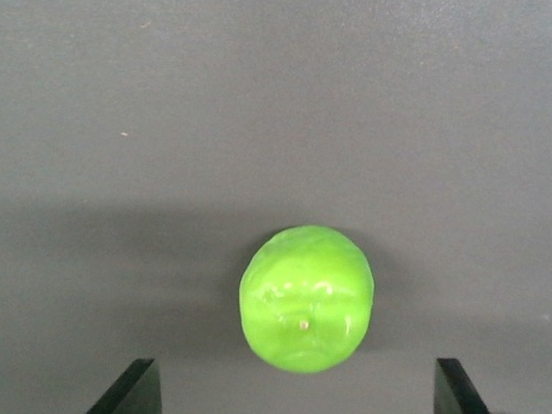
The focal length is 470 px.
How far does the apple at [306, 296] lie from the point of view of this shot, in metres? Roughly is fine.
Roughly 0.24 m.

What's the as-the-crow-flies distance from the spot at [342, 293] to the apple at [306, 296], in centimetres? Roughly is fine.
Straight line: 2 cm.

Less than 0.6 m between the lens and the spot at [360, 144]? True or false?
true

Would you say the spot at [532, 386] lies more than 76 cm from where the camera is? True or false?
false

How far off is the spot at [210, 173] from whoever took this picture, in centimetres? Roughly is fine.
29 cm.

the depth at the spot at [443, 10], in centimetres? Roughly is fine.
About 26 cm from the camera.

